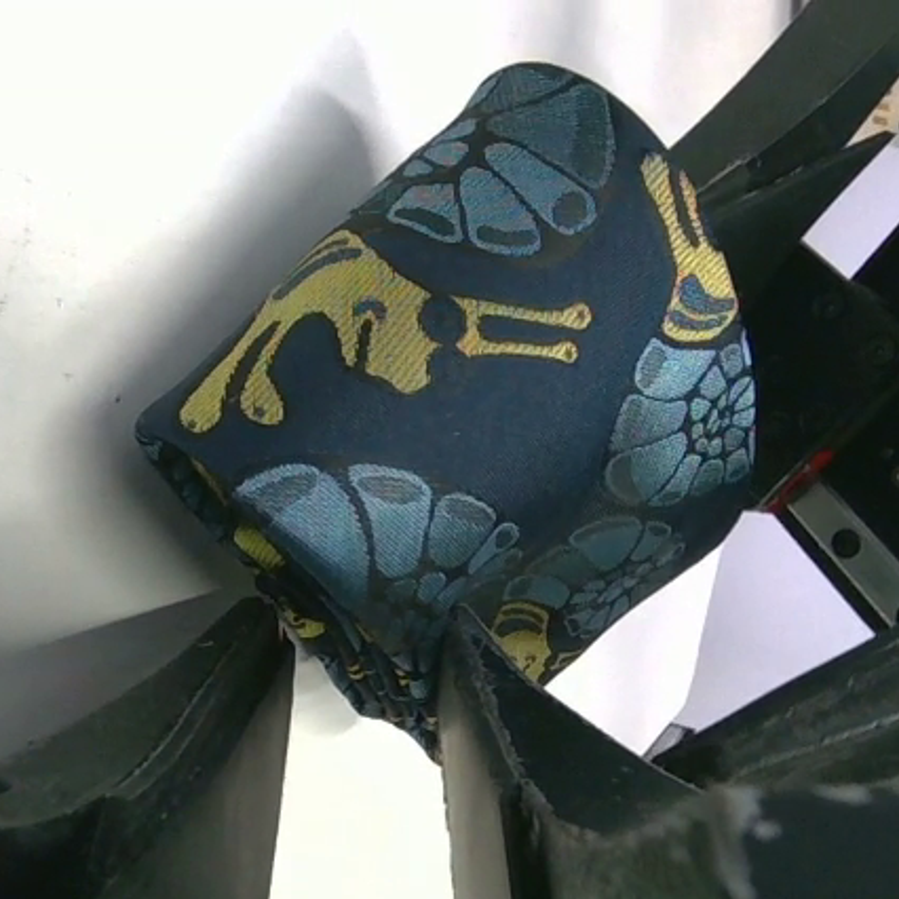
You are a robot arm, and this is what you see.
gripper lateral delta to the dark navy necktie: 1.3 cm to the right
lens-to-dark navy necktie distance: 11.0 cm
